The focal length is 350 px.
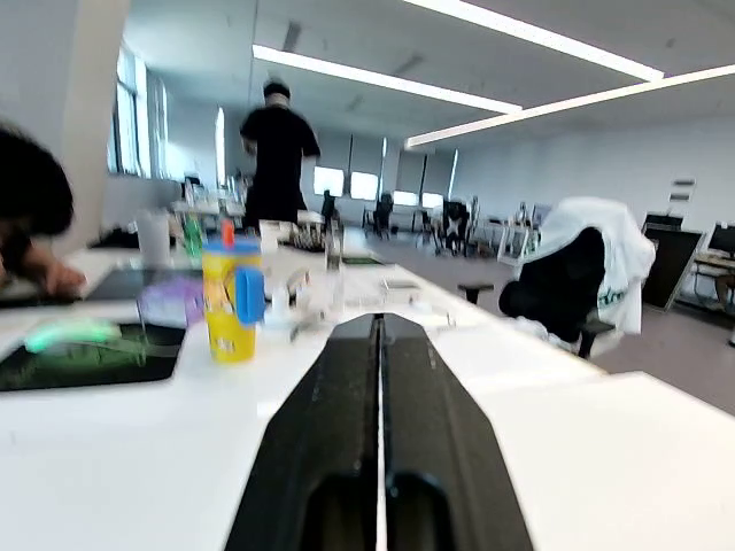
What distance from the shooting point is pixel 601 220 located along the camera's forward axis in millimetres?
1499

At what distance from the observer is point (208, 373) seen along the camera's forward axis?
1.785 ft

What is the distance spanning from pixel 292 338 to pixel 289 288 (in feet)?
0.469

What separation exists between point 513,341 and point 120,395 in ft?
2.461

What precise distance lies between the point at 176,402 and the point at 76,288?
57.5 cm

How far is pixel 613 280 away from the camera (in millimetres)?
1482

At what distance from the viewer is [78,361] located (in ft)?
1.778

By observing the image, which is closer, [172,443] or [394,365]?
[394,365]

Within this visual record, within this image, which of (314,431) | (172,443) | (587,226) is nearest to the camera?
(314,431)

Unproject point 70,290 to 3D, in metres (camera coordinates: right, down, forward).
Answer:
(-0.705, -0.022, 0.806)

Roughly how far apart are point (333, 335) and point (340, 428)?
2.6 centimetres

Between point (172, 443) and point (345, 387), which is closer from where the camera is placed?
point (345, 387)

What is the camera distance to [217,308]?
543 mm

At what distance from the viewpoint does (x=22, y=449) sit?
0.367 metres

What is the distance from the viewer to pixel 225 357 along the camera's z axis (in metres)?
0.573

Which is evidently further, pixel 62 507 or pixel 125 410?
pixel 125 410

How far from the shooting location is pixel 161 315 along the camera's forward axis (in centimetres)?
70.7

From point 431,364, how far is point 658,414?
68.9 centimetres

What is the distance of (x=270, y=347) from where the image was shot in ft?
2.155

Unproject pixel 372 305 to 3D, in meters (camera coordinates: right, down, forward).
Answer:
(-0.006, 0.015, 0.935)

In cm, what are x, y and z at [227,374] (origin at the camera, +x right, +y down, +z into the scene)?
(-23.1, 11.7, 54.6)

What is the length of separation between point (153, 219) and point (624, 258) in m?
1.774

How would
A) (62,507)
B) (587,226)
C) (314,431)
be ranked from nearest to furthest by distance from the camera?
1. (314,431)
2. (62,507)
3. (587,226)
